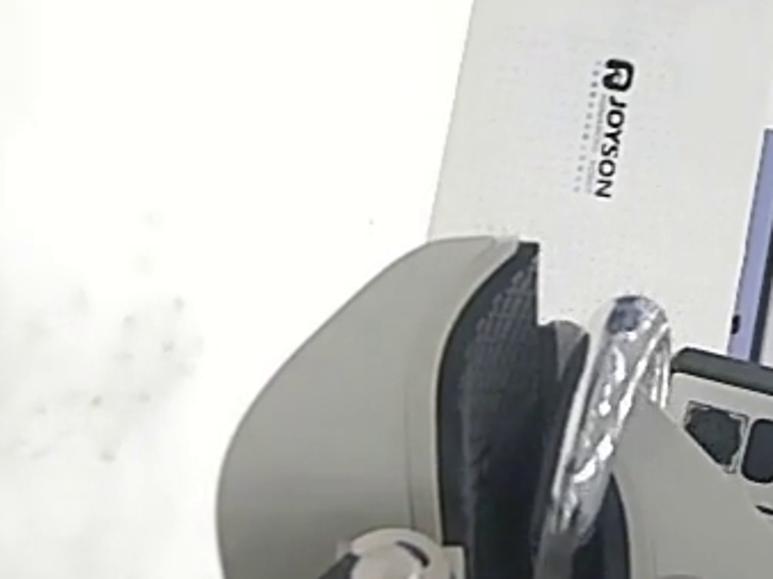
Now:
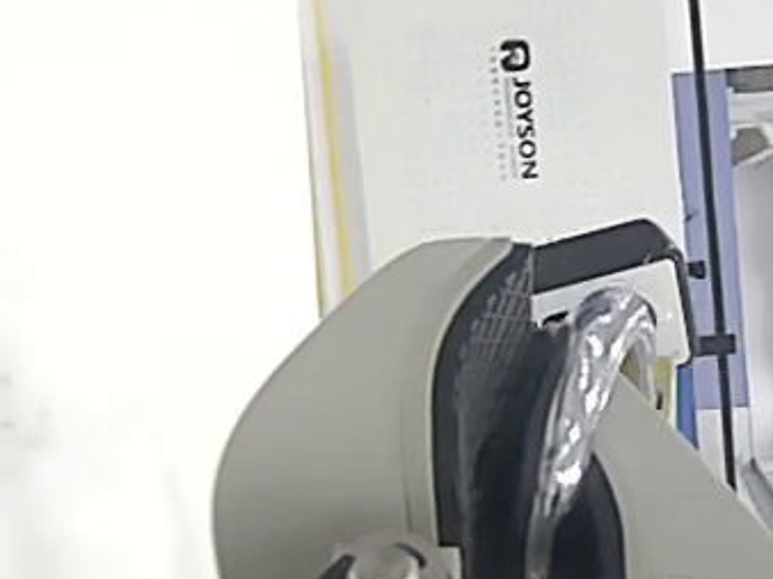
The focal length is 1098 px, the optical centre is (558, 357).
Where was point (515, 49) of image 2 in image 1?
[619, 69]
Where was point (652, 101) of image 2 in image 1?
[738, 151]
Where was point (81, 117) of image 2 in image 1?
[292, 62]
